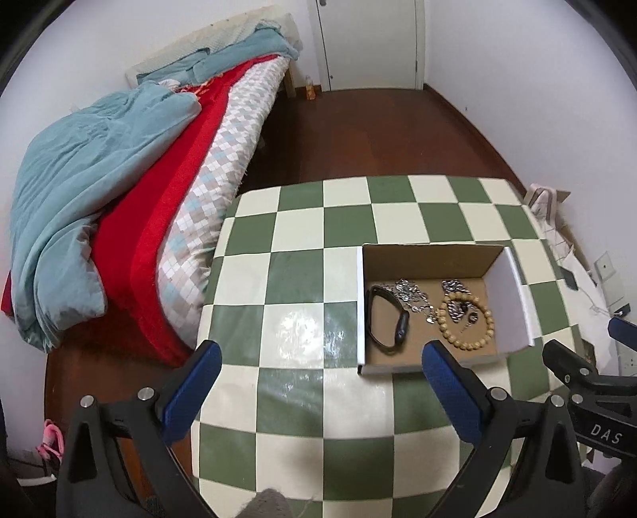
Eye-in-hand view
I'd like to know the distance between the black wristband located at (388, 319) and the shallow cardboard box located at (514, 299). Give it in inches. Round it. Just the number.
6
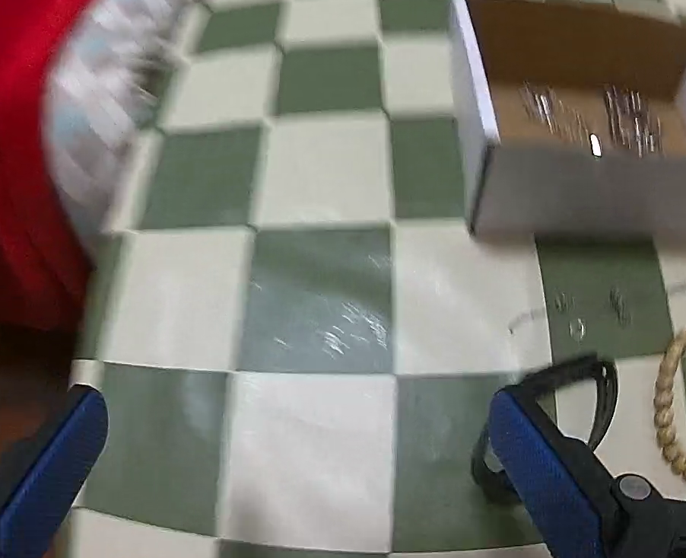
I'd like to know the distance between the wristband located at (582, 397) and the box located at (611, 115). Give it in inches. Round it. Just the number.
7
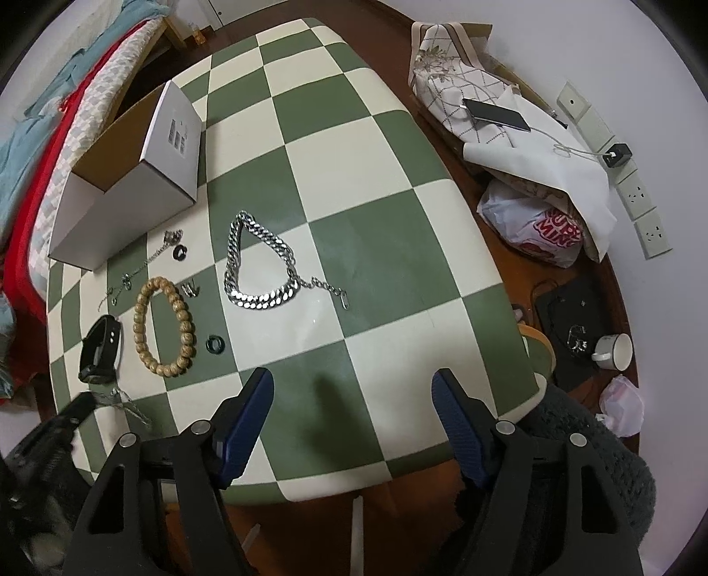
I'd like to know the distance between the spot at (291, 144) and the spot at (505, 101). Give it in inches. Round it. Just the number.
24
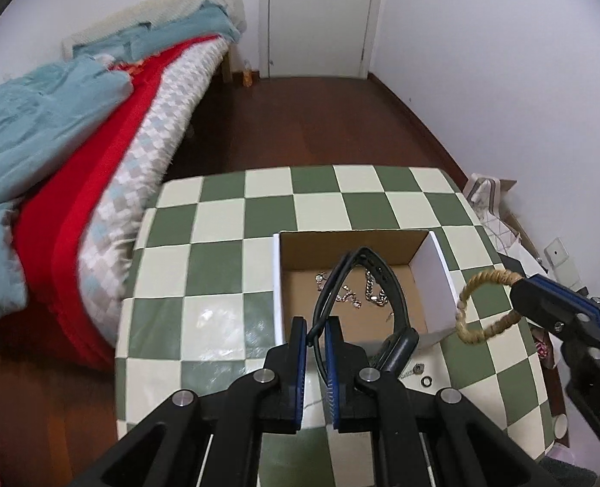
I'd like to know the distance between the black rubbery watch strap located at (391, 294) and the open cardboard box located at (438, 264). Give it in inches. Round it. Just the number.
7
